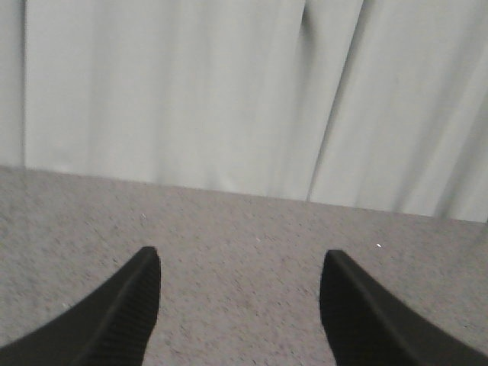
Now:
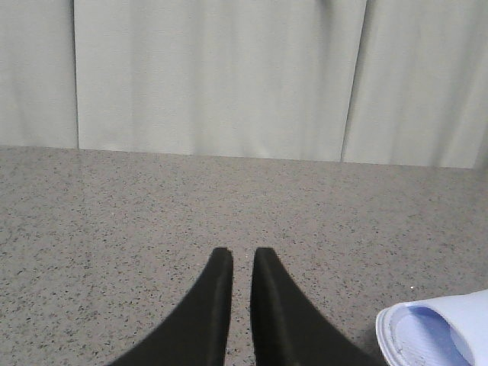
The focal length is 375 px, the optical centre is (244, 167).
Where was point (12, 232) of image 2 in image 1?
out of view
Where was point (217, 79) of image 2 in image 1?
[188, 106]
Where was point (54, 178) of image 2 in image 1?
out of view
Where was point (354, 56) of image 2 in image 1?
[332, 100]
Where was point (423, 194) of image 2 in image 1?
[384, 247]
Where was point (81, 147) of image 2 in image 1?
[27, 165]
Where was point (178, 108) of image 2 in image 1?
[142, 133]
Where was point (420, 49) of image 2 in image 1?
[397, 98]
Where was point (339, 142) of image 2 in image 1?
[307, 181]
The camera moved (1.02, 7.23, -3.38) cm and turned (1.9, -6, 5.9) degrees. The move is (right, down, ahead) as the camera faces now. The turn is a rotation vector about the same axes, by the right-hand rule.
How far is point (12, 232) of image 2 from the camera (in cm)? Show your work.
Same point in image 1: out of view, so can't triangulate
Depth ~ 38.2 cm
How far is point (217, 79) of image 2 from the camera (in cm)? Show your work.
Same point in image 1: (188, 106)
Lens distortion: small
Corrected for the turn = (188, 106) rotated by (-1.9, 6, -5.9) degrees = (223, 123)
Parallax in y = 123 - 79 = 44 px
Pixels from centre = 123 - 167 = -44 px
Depth = (focal length * move down - pixels from centre * move ahead) / parallax = (375 * 7.23 - (-44) * (-3.38)) / 44 = (2711.25 - 148.72) / 44 = 2562.53 / 44 = 58.2 cm
